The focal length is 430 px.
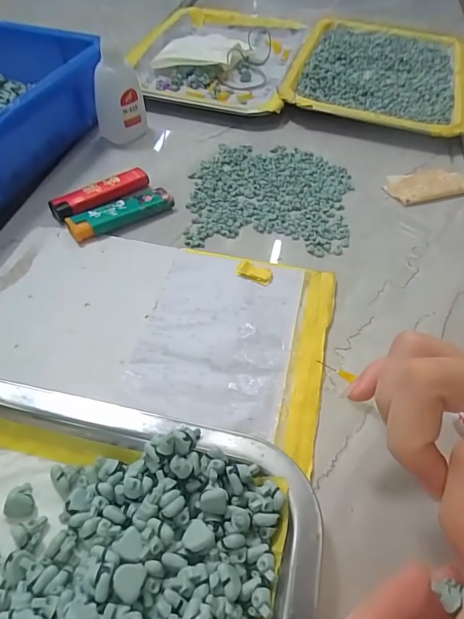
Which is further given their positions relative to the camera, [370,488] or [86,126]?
[86,126]

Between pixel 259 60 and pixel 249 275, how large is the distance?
378 millimetres

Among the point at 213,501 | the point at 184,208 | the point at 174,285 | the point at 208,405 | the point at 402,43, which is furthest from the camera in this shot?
the point at 402,43

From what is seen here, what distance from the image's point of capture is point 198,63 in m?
0.495

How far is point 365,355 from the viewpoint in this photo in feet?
0.858

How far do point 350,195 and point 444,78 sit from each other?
0.882 feet

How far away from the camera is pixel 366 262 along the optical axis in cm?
31.2

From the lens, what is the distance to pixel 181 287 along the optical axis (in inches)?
11.19

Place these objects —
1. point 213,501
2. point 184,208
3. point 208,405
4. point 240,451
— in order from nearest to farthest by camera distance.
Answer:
point 213,501, point 240,451, point 208,405, point 184,208

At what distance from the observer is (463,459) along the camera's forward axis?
139mm

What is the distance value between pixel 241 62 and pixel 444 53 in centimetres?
26.3

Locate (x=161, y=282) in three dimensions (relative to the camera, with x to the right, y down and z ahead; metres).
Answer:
(-0.047, -0.017, 0.288)

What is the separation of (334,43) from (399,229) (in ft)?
1.142

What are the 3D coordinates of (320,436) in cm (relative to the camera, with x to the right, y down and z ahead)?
(4.6, 6.6, 22.5)

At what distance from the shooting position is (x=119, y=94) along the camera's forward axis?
0.382 m

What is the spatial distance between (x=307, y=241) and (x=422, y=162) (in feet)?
0.558

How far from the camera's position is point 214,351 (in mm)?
252

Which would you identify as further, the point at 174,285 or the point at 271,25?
the point at 271,25

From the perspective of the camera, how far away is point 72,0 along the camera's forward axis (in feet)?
2.458

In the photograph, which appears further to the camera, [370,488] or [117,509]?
[370,488]

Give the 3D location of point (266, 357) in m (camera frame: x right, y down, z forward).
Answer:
(0.020, 0.028, 0.251)

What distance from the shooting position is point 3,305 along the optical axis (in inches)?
10.78

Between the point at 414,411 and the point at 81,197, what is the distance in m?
0.285
